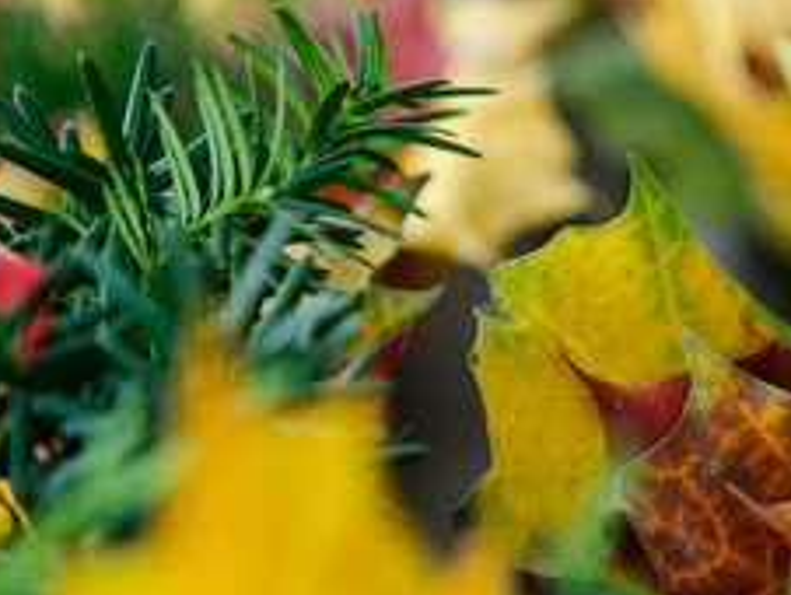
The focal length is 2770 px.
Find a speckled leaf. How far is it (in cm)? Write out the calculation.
Pixel: (603, 341)
Opposite edges: (491, 533), (684, 218)
Apparent size = sqrt((684 - 491)**2 + (533 - 218)**2) = 369 px
True size ~ 5.5 cm
Depth = focal length * true size / apparent size = 2770 * 5.5 / 369 = 41.3 cm
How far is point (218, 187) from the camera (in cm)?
40.0
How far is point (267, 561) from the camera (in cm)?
29.5
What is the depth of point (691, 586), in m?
0.41
